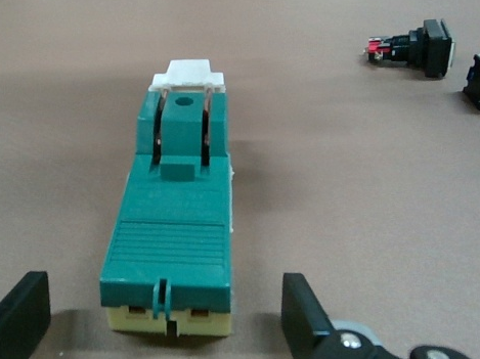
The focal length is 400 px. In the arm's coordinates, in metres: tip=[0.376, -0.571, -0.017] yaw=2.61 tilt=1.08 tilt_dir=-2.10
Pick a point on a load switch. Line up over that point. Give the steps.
Load switch: at (172, 224)
Where the gripper would land: (164, 296)
Offset right in the image: about 0.004 m
Offset up in the image: about 0.003 m
Image right, in the arm's axes = (cos(yaw), sin(yaw)) = (cos(2.61), sin(2.61)) = (-0.862, 0.507)
Image up, in the arm's axes = (-sin(yaw), cos(yaw)) = (-0.507, -0.862)
Move = offset right * image right + offset up * image up = 0.004 * (-0.862, 0.507) + 0.003 * (-0.507, -0.862) = (-0.005, -0.001) m
Goal = tip + move = (0.376, -0.571) + (-0.005, -0.001) = (0.371, -0.572) m
Length of the move = sqrt((-0.005)^2 + (-0.001)^2) = 0.005 m
Lined up to begin with (within 0.02 m)? 0.005 < 0.02, so yes
